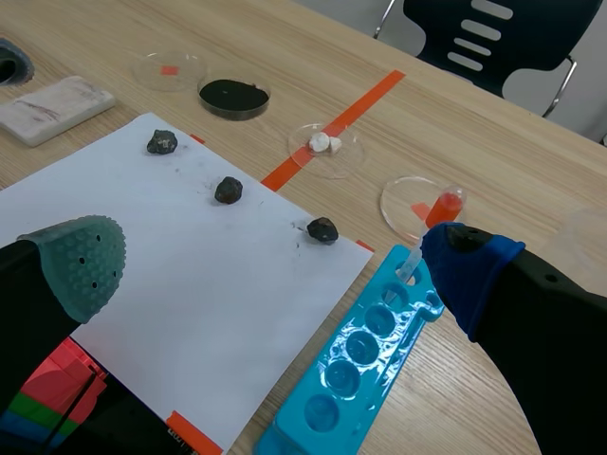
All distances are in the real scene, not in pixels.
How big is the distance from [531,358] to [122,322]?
0.273 metres

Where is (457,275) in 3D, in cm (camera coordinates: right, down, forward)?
(4.0, 1.3, 9.9)

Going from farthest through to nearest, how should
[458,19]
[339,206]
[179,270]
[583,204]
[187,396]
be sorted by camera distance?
1. [458,19]
2. [583,204]
3. [339,206]
4. [179,270]
5. [187,396]

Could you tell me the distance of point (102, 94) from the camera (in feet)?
1.329

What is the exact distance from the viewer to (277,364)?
0.272 meters

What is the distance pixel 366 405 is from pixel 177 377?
134 millimetres

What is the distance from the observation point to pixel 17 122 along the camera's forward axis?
0.357m

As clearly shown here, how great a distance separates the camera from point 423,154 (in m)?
0.445

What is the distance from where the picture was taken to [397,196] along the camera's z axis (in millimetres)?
394

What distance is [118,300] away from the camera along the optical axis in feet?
0.925

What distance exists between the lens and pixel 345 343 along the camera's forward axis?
8.86 inches

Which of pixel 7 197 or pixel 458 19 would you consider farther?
pixel 458 19

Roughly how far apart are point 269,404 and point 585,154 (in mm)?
521

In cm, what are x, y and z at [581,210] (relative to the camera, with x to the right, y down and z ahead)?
(31.8, -1.7, 42.8)

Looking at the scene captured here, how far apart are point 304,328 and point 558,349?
235 millimetres

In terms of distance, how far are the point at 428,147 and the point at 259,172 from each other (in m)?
0.213

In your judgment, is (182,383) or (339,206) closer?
(182,383)

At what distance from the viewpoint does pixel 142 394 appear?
0.247 meters

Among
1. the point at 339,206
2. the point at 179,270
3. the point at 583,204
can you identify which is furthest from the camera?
the point at 583,204

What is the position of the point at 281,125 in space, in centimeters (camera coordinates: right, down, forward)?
(-3.3, -11.8, 43.7)

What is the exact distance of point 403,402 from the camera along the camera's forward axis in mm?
270

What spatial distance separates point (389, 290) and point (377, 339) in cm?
3.6

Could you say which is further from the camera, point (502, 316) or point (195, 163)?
point (195, 163)
